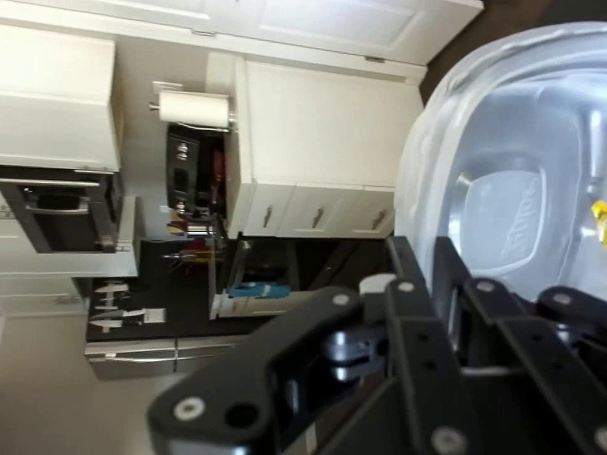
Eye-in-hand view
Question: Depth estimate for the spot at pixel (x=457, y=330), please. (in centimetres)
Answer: 13.5 cm

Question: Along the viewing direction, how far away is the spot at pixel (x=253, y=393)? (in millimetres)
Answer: 90 mm

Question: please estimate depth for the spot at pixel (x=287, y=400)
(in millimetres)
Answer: 101 mm

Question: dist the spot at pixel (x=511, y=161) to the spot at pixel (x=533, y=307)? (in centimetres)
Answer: 11.8 cm

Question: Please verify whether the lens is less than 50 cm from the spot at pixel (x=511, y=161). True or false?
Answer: True

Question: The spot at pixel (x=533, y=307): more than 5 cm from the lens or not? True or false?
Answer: True

